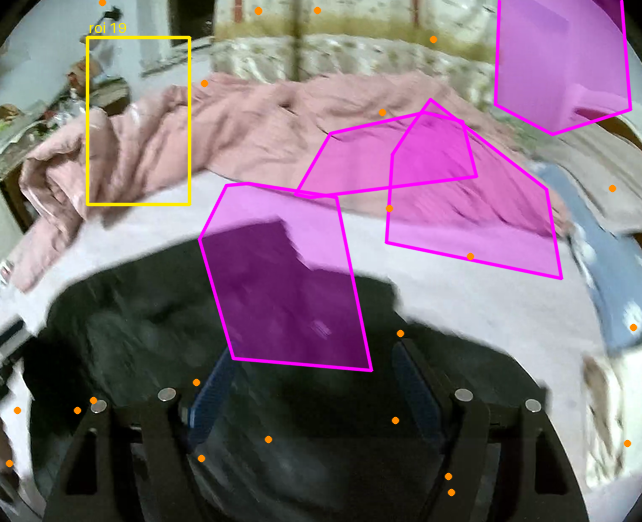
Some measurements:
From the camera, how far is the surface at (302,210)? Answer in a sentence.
The distance from the camera to the surface at (302,210) is 0.436 m.

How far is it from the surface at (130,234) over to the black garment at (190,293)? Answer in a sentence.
The segment joining the surface at (130,234) and the black garment at (190,293) has a length of 0.256 m.

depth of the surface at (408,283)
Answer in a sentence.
The estimated depth of the surface at (408,283) from the camera is 0.336 m.

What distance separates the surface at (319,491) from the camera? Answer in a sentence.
As far as I can tell, the surface at (319,491) is 0.144 m from the camera.

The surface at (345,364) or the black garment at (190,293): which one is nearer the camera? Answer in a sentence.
Comparing how far the surface at (345,364) and the black garment at (190,293) are from the camera, the nearer is the surface at (345,364).

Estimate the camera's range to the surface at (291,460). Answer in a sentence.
The picture puts the surface at (291,460) at a depth of 0.165 m.

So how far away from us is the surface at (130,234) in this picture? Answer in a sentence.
The surface at (130,234) lies at roughly 0.404 m from the camera.

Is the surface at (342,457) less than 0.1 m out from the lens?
No.

